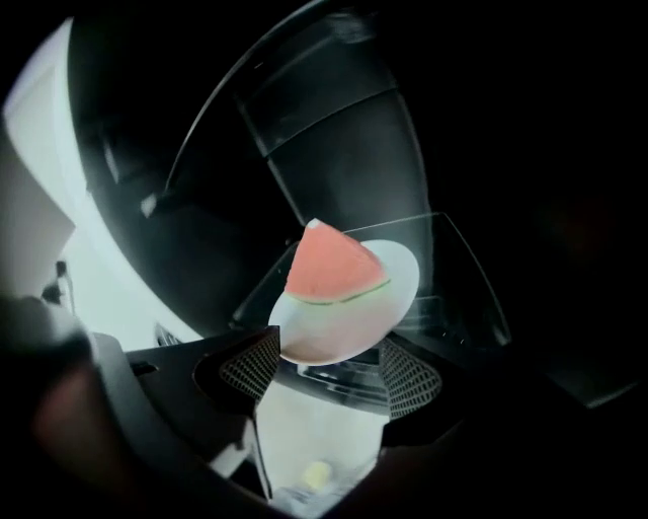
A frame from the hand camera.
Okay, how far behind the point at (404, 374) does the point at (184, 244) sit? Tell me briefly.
About 8.1 cm further away.
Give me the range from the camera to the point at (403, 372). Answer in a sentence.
It's about 6.3 cm away.
